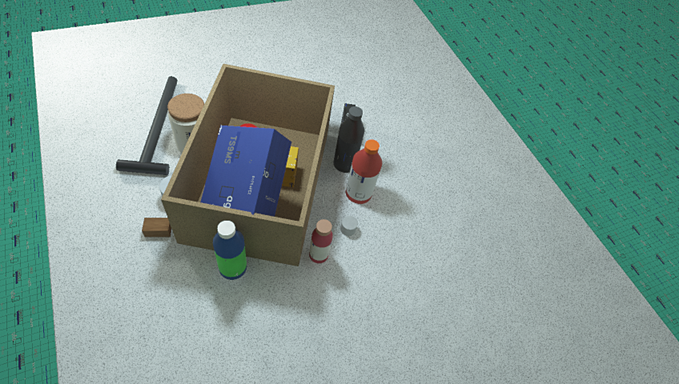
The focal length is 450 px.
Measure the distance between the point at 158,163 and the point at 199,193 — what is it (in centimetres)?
12.1

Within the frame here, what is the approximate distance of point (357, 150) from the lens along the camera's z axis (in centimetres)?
104.7

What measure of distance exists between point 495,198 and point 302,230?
54.6 centimetres

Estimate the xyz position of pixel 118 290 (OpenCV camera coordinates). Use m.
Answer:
(-0.430, 0.193, 0.879)

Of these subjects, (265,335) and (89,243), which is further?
(89,243)

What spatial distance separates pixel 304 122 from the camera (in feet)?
3.719

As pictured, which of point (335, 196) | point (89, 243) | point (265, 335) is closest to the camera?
point (265, 335)

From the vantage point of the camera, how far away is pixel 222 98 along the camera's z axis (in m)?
1.049

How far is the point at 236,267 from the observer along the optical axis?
879 mm

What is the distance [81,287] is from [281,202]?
16.99 inches

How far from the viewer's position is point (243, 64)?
128.1cm

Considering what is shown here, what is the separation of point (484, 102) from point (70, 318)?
115.2 cm

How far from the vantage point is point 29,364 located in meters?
1.491

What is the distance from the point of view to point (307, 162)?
1109 millimetres

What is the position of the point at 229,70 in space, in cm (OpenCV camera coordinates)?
(-25.1, -27.8, 102.8)

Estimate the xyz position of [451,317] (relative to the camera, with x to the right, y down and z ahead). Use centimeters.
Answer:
(23.1, 25.9, 93.3)

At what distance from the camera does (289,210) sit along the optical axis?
40.39 inches

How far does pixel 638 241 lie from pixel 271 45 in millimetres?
1872

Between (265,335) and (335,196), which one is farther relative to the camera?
(335,196)

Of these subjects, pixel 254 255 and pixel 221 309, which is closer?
pixel 221 309

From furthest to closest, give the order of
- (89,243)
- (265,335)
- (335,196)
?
(335,196) → (89,243) → (265,335)

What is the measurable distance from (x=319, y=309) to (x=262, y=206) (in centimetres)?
24.4

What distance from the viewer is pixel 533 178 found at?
1174 millimetres
